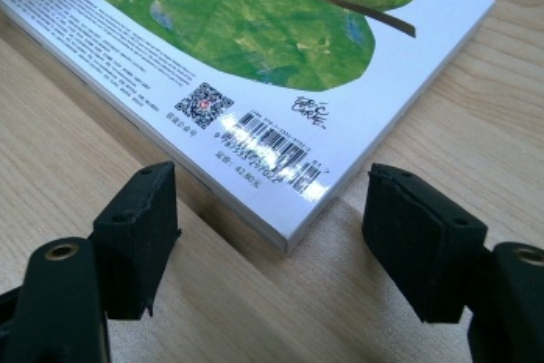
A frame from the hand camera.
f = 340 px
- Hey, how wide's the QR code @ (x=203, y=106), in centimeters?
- About 1.1 cm
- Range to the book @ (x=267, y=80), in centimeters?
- About 10.2 cm
